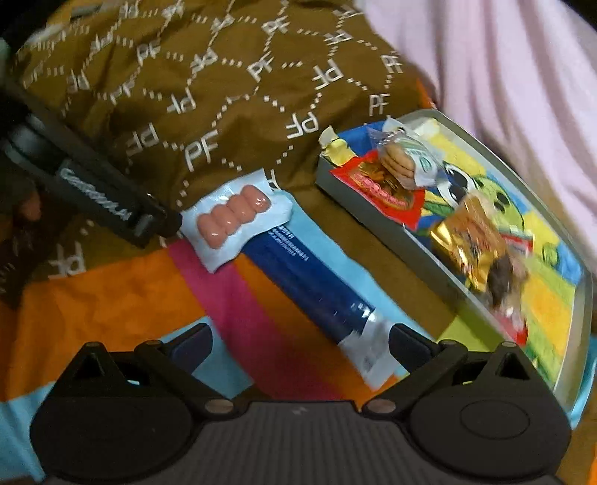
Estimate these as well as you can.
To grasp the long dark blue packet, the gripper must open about 1.4 in.
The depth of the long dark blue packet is 7.4 in.
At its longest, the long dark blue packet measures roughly 4.2 in.
